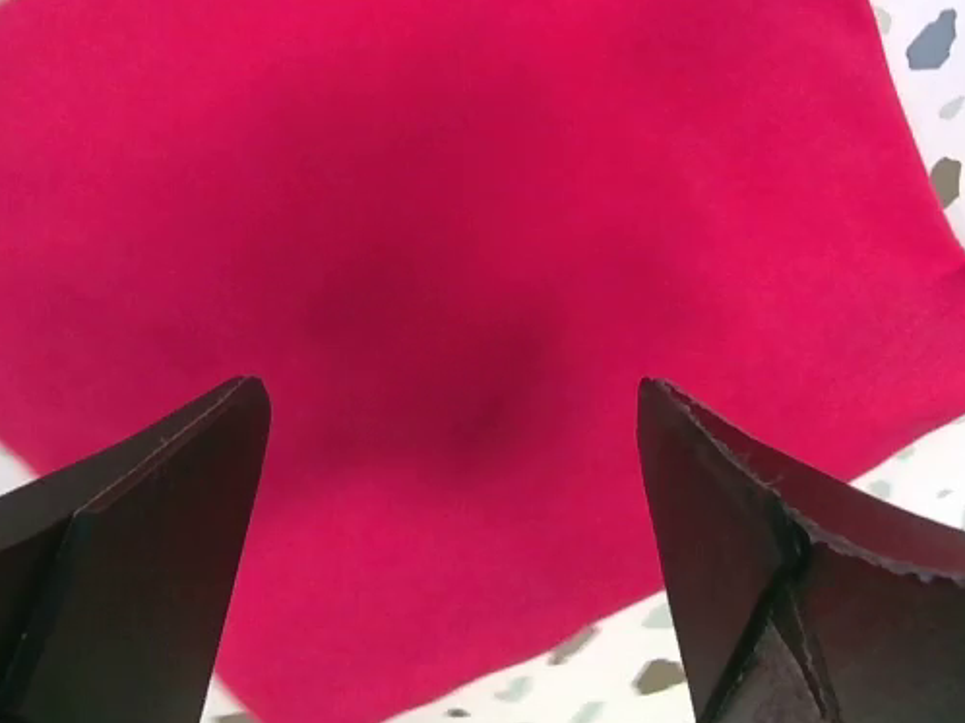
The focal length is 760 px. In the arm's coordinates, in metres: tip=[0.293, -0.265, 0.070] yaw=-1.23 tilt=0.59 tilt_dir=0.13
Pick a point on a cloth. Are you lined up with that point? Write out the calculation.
Cloth: pixel (481, 136)
Where the gripper would land: (429, 311)
Offset right in the image ≈ 0.013 m
Offset up in the image ≈ 0.045 m
Image right, in the arm's axes = (cos(yaw), sin(yaw)) = (cos(-1.23), sin(-1.23)) = (0.334, -0.942)
Image up, in the arm's axes = (-sin(yaw), cos(yaw)) = (0.942, 0.334)
Move = offset right × image right + offset up × image up = 0.013 × (0.334, -0.942) + 0.045 × (0.942, 0.334) = (0.047, 0.003) m
Target = tip + move = (0.293, -0.265) + (0.047, 0.003) = (0.340, -0.262) m
Distance to move = √(0.047² + 0.003²) = 0.047 m
Lined up (within 0.02 m)? 0.047 ≥ 0.02, so no
